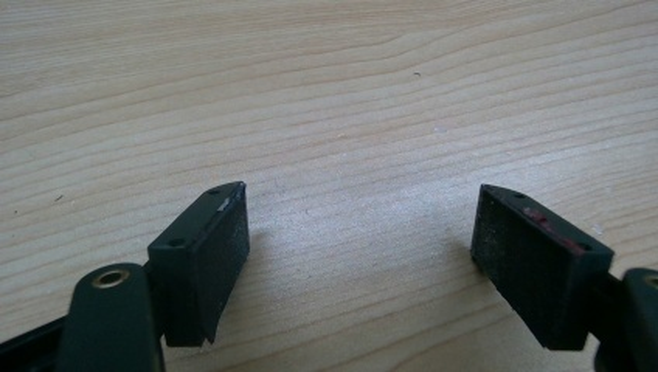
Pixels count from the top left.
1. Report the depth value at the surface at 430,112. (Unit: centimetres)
17.0
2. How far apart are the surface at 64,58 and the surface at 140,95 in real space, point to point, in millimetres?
54
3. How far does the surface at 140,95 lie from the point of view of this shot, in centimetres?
17.2
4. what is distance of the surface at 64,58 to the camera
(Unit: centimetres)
18.2
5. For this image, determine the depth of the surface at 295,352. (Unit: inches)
4.7
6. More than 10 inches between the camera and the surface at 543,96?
no
